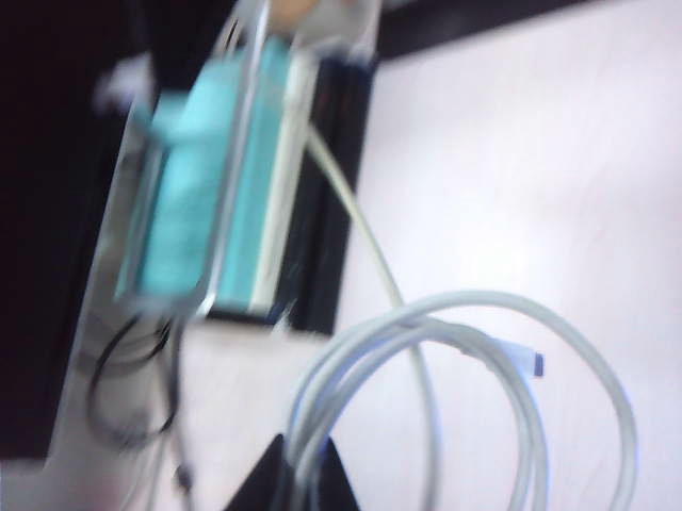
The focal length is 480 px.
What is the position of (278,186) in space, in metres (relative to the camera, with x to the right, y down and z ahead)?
(-0.066, -0.064, 0.443)

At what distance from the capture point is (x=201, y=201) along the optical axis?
0.455 metres

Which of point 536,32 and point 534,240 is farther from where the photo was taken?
point 536,32

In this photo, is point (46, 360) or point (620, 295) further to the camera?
point (46, 360)

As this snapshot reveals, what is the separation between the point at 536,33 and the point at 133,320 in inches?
20.01

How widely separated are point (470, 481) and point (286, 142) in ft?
1.056

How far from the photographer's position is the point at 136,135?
1.636 ft

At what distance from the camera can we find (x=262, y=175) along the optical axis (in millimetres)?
437

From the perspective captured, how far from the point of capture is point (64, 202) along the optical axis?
35.8cm

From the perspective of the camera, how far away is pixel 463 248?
39.1cm

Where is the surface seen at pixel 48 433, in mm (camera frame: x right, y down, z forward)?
(-216, 127, 348)

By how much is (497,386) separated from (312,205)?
0.223 m

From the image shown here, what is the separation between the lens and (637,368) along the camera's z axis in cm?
29.8

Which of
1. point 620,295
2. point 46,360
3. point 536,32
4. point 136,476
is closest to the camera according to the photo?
point 620,295

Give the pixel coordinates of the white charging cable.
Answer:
(578, 338)

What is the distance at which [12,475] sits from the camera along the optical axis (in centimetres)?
48.0

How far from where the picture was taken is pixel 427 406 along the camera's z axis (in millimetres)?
375

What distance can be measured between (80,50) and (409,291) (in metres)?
0.320
